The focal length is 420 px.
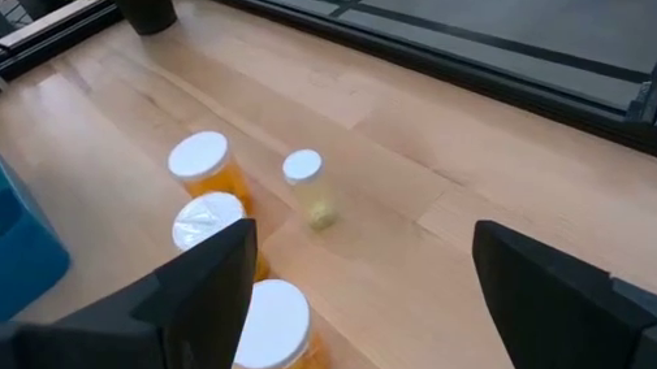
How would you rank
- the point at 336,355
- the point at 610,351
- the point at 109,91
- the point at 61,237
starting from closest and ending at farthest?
the point at 610,351, the point at 336,355, the point at 61,237, the point at 109,91

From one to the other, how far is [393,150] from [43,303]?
12.55 inches

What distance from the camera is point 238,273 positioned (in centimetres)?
9.6

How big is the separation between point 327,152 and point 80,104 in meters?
0.37

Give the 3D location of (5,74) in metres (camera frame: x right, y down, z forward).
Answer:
(-0.494, -0.168, 0.622)

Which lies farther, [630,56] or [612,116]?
[630,56]

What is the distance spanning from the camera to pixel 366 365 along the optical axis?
258 millimetres

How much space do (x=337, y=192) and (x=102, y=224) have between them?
0.729ft

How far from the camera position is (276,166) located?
1.292 ft

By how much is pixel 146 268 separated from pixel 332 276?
156mm

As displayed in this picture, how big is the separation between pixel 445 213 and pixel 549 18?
210.8cm

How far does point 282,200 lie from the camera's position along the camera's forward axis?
14.29 inches

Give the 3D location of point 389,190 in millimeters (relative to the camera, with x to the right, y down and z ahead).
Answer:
(51, 5, 348)

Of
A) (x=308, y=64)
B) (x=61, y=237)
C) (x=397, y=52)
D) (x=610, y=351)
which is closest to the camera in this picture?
(x=610, y=351)

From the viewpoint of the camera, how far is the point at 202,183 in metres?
0.31

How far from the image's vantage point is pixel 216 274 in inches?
3.22

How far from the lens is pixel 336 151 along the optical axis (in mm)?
391

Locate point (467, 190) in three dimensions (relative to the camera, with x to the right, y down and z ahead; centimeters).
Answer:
(11.0, 0.4, 33.3)

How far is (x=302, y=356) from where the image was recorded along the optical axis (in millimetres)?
215

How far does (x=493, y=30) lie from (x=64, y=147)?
6.654ft

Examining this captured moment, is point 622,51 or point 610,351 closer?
point 610,351

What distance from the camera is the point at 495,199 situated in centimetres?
32.2

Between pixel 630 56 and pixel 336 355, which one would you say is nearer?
pixel 336 355
